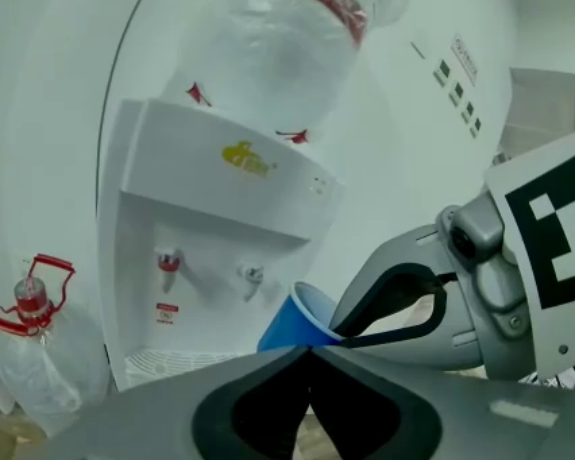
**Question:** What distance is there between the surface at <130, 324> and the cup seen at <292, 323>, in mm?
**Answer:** 280 millimeters

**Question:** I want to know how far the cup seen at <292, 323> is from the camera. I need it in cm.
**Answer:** 14.1 centimeters

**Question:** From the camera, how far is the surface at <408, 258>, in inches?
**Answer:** 4.7 inches

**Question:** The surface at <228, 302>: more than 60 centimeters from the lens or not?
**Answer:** No

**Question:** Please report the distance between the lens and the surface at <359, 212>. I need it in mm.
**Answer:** 642 millimeters

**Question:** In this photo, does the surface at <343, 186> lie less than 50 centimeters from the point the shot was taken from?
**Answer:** Yes

